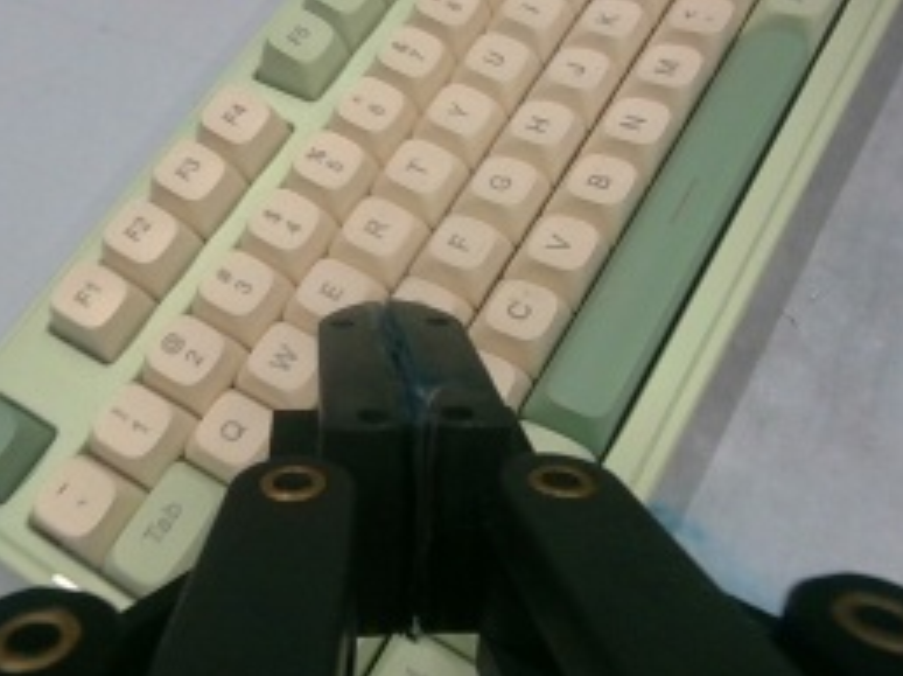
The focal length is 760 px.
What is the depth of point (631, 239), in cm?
16.3
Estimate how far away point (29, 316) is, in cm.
17.9
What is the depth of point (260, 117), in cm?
18.2
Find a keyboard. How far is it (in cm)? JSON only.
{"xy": [519, 162], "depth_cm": 17.3}
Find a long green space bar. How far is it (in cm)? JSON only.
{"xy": [582, 397], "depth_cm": 14.9}
